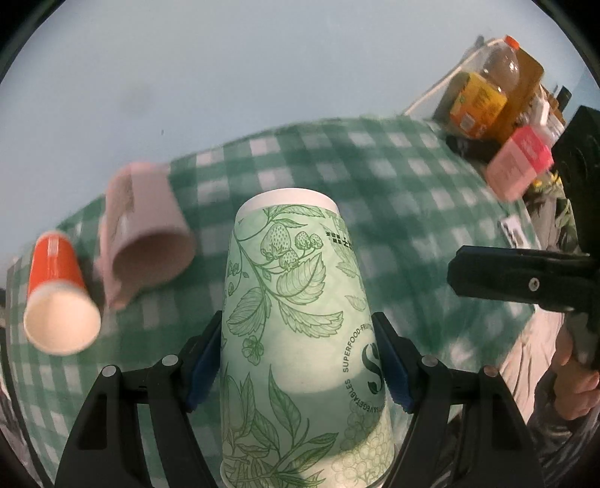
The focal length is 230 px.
Which sits in front relative to the camera, the surface at (431, 248) or the surface at (198, 292)? Return JSON.
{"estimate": "surface at (198, 292)"}
Compute the depth of the surface at (483, 347) in camera coordinates. [inches] Return JSON.
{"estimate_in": 7.2}
I'd like to know the distance between the surface at (483, 347) and the surface at (478, 354). [inches] Return JSON.
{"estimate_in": 0.5}
How far off is the surface at (316, 65) from the surface at (436, 130) (inches)? Return JSON.
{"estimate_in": 10.5}
Is the surface at (316, 65) or is the surface at (436, 130) the farther one from the camera? Return JSON.
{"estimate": "surface at (436, 130)"}
The surface at (290, 420) or the surface at (478, 354): which one is farther away from the camera? Return JSON.
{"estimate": "surface at (478, 354)"}
Taking depth into account, what's the distance between the surface at (198, 292) and the surface at (431, 248) (inches)? Return JSON.
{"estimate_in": 9.5}
